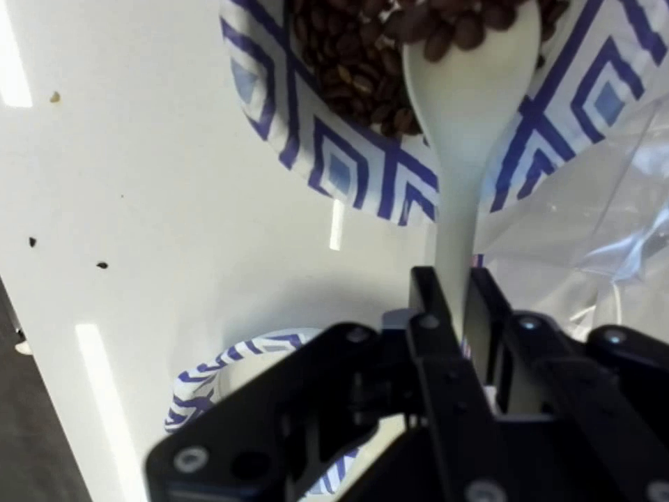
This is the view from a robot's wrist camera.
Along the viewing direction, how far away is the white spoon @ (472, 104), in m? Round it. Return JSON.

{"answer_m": 0.14}

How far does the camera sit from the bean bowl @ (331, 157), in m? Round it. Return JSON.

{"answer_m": 0.19}

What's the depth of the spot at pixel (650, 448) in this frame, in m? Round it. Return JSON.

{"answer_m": 0.08}

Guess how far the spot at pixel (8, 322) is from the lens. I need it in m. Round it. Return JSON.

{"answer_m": 1.49}

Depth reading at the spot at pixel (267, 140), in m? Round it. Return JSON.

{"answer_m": 0.18}

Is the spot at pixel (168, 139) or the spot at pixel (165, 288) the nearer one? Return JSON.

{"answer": "spot at pixel (168, 139)"}

